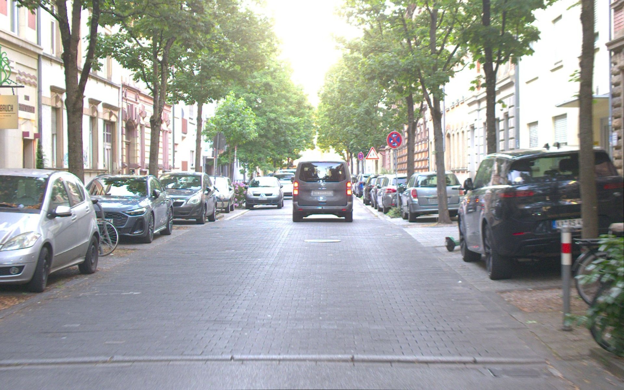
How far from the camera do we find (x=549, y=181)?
1454cm

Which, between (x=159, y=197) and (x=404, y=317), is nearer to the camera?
(x=404, y=317)

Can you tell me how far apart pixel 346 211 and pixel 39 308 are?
20222 mm

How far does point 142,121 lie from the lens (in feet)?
155

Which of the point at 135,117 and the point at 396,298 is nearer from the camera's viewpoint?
the point at 396,298

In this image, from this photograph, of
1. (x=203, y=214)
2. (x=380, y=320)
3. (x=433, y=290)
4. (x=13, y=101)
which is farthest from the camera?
(x=203, y=214)

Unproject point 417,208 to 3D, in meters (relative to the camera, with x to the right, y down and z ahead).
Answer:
(3.21, 0.51, 33.20)

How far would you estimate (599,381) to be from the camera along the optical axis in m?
8.58

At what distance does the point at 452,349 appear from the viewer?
33.2 ft

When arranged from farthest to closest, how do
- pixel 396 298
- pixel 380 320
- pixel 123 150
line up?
1. pixel 123 150
2. pixel 396 298
3. pixel 380 320

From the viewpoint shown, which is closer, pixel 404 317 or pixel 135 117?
pixel 404 317

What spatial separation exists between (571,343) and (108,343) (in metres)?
4.32

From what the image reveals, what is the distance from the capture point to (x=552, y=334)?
10.8 m

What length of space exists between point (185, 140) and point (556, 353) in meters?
52.1

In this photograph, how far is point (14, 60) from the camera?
26563 millimetres

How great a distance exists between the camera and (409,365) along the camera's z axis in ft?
30.2

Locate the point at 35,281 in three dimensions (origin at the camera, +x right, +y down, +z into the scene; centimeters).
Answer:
(-350, 115, 1422)

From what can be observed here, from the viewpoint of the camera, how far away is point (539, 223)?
14.6m

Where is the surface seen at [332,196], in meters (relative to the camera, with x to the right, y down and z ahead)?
(0.68, 0.17, 33.32)

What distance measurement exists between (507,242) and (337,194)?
18.5m

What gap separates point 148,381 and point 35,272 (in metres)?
6.04

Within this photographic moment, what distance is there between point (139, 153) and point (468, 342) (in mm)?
38773

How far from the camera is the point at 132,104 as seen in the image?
147 ft
